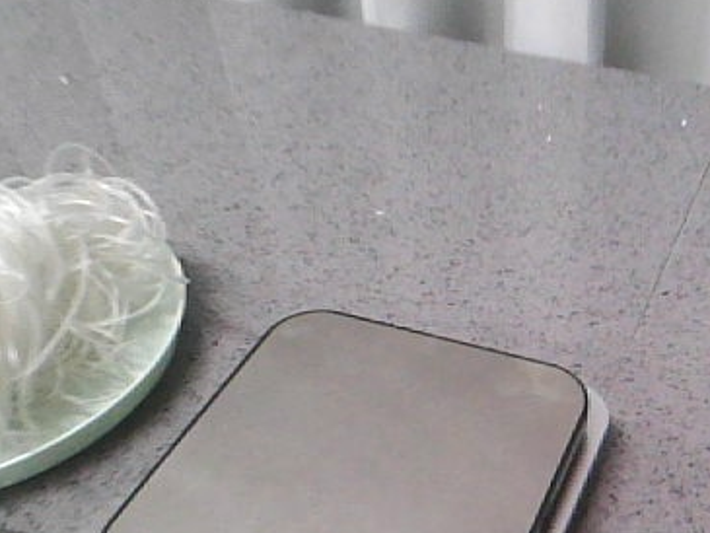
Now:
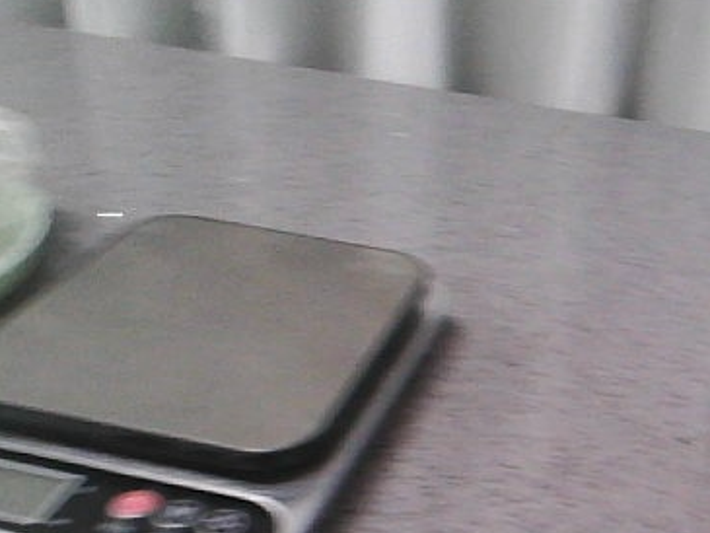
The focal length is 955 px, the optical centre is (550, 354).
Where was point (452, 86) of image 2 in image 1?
[604, 58]
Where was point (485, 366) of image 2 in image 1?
[650, 494]
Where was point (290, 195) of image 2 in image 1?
[434, 233]
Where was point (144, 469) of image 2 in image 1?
out of view
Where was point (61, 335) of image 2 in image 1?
[206, 495]
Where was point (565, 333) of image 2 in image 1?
out of view
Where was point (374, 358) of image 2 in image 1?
[534, 532]
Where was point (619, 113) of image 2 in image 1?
out of view
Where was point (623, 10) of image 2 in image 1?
out of view
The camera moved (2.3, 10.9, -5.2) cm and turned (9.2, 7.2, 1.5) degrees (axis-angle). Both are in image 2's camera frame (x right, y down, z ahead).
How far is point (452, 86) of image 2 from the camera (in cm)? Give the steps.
Same point in image 1: (604, 58)
Lens distortion: small
Corrected for the turn = (604, 58) rotated by (-9.2, -7.2, -1.5) degrees = (478, 220)
Shift in y = 220 − 86 = 134 px
Pixels from centre = 220 − 354 = -134 px
Depth = (focal length × move down − pixels from centre × move ahead) ÷ shift = (955 × 10.9 − (-134) × (-5.2)) ÷ 134 = (10409.5 − 696.8) ÷ 134 = 9712.7 ÷ 134 = 72.5 cm
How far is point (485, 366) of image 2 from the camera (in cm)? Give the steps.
Same point in image 1: (650, 494)
Lens distortion: small
Corrected for the turn = (650, 494) rotated by (-9.2, -7.2, -1.5) degrees = (537, 654)
Shift in y = 654 − 366 = 288 px
Pixels from centre = 654 − 354 = 300 px
Depth = (focal length × move down − pixels from centre × move ahead) ÷ shift = (955 × 10.9 − 300 × (-5.2)) ÷ 288 = (10409.5 − (-1560)) ÷ 288 = 11969.5 ÷ 288 = 41.6 cm
